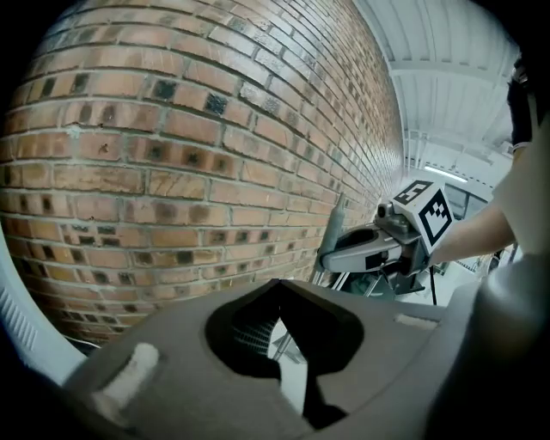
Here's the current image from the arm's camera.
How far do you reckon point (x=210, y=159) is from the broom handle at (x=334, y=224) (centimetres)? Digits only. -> 26.4
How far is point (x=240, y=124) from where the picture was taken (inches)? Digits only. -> 9.7
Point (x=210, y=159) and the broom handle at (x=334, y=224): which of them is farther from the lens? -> point (x=210, y=159)
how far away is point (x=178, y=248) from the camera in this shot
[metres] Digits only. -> 0.262
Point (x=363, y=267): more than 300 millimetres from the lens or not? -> No
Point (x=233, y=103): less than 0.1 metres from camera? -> No
